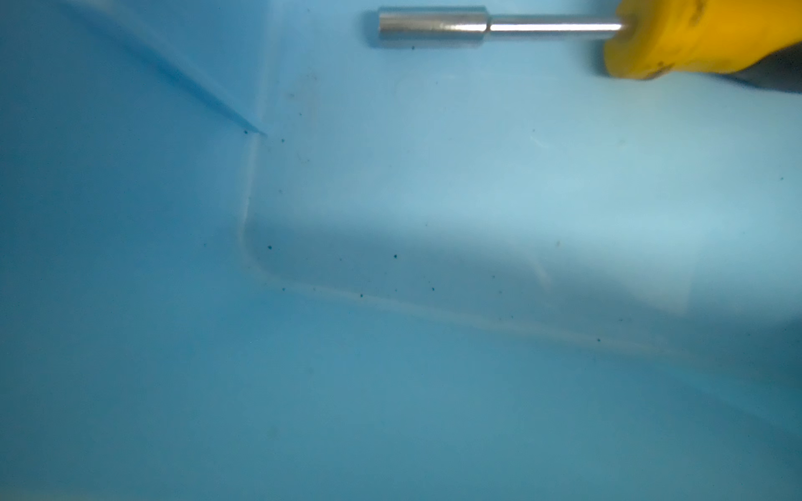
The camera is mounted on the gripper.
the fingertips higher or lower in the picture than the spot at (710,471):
higher
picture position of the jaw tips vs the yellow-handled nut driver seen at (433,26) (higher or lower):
lower
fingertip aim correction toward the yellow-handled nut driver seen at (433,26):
1.0 centimeters to the right, 10.4 centimeters up
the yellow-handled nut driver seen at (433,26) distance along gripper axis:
3.3 centimeters
